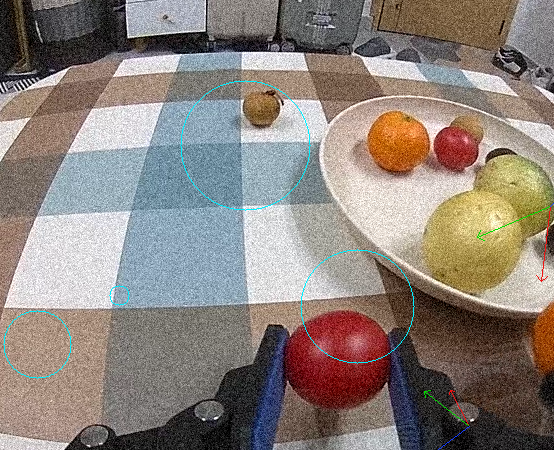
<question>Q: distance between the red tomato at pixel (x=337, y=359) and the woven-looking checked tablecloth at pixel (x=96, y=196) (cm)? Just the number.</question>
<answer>18.4</answer>
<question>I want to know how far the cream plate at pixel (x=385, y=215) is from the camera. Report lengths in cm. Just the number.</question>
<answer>21.4</answer>
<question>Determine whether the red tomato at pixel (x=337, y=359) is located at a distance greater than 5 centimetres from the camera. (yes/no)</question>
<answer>yes</answer>
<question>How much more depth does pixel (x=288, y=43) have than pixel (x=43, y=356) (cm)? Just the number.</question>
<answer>136.6</answer>
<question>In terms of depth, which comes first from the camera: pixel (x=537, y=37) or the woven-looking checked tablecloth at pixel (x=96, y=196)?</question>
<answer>woven-looking checked tablecloth at pixel (x=96, y=196)</answer>
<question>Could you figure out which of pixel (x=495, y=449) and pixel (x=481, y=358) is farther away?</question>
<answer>pixel (x=481, y=358)</answer>
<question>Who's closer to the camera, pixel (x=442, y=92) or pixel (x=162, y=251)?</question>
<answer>pixel (x=162, y=251)</answer>
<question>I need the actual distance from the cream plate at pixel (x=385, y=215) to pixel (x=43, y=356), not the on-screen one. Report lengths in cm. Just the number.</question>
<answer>19.4</answer>
